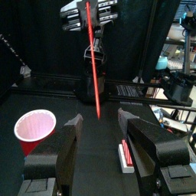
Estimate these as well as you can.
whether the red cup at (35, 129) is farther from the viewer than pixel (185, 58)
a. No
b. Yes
a
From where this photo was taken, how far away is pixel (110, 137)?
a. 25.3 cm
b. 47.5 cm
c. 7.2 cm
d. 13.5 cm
b
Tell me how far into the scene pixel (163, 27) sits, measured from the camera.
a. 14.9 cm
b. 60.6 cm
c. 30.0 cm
b
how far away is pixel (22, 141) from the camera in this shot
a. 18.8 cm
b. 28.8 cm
b
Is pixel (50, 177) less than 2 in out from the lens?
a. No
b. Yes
a
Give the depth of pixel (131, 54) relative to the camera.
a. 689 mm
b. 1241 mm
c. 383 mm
a
